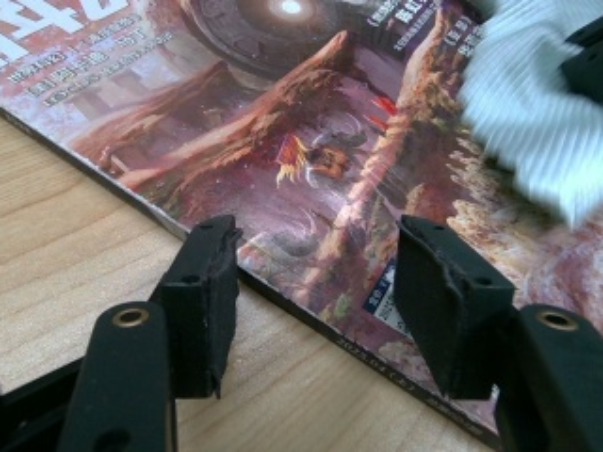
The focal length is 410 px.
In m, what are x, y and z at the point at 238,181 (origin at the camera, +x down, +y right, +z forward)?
(-0.012, -0.018, 0.112)

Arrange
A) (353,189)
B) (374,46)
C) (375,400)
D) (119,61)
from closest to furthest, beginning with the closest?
(375,400)
(353,189)
(119,61)
(374,46)

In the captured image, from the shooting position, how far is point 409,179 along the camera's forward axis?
0.129 meters

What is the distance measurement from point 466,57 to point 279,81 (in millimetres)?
89

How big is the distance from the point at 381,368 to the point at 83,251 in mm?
84

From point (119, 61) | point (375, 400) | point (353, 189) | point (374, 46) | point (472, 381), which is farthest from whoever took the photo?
point (374, 46)

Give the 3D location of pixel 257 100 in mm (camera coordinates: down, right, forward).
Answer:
(-44, -16, 142)

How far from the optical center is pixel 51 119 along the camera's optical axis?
0.418 feet

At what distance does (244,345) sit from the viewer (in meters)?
0.100

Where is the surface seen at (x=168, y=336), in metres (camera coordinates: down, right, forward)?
(0.017, -0.021, 0.063)

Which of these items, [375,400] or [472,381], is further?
[375,400]

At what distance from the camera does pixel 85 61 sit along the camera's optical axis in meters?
0.141

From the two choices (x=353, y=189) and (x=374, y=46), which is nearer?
(x=353, y=189)

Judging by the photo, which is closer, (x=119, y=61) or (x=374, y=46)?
(x=119, y=61)

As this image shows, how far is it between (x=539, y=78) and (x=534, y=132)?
0.032 metres

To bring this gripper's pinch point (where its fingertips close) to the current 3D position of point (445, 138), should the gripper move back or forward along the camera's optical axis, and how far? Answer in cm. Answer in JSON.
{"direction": "forward", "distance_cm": 3.7}

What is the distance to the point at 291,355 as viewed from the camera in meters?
0.101

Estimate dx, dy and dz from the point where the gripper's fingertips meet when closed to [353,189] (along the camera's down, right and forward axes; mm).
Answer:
(-18, 12, 5)

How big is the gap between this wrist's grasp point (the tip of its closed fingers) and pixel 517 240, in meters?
0.060

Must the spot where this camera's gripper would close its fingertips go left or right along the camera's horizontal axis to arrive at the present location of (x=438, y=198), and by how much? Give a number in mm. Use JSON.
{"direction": "right", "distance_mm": 38}

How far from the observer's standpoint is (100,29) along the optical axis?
0.505 feet

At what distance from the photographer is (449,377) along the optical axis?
7.5 cm

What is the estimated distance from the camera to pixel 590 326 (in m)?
0.066

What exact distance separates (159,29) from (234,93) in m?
0.049

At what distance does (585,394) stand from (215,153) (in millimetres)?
99

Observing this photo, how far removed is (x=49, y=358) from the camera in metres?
0.090
